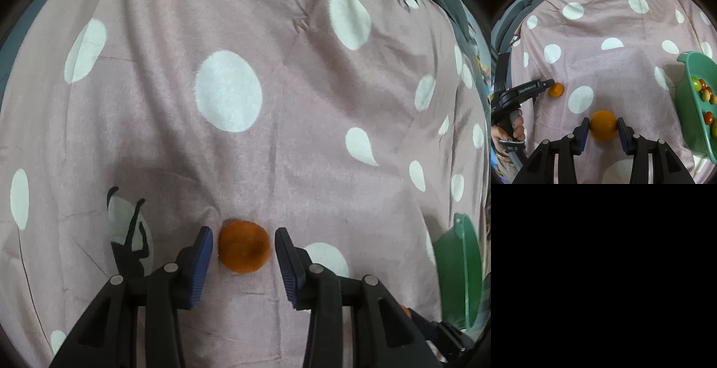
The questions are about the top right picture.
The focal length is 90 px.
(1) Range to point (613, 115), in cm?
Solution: About 11.8 cm.
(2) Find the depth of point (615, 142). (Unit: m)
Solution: About 0.125 m.
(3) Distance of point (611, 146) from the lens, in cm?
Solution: About 12.4 cm.
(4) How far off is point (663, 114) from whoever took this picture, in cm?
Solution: About 10.4 cm.
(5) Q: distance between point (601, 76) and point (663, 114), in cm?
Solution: About 15.8 cm.
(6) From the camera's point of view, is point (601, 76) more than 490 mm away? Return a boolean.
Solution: False
